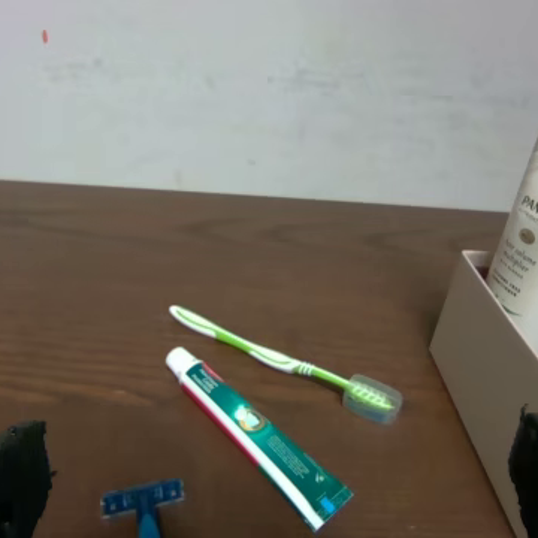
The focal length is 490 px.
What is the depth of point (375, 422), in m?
0.321
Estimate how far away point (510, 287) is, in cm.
29.7
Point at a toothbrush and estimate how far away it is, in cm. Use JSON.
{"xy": [372, 398], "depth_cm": 31.7}
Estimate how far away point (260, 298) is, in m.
0.430
